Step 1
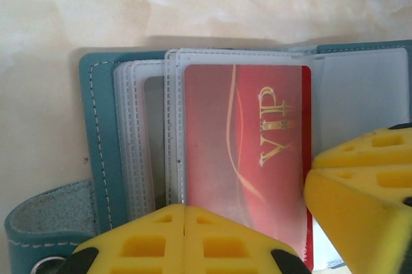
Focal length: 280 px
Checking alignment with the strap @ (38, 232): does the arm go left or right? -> The strap @ (38, 232)? left.
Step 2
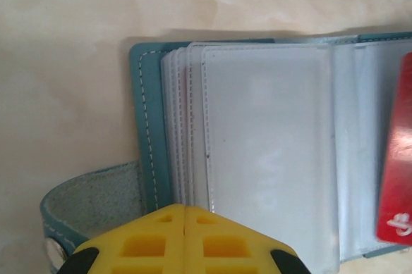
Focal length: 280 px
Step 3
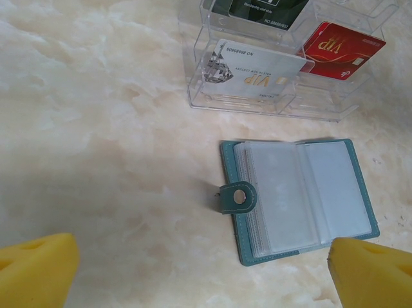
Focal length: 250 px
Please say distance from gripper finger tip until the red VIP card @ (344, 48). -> About 9.9 in.
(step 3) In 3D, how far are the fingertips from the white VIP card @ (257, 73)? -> roughly 7.0 in
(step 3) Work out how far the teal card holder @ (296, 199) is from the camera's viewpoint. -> 8.9 in or so.
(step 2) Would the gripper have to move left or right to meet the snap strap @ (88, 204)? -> Going by the photo, left.
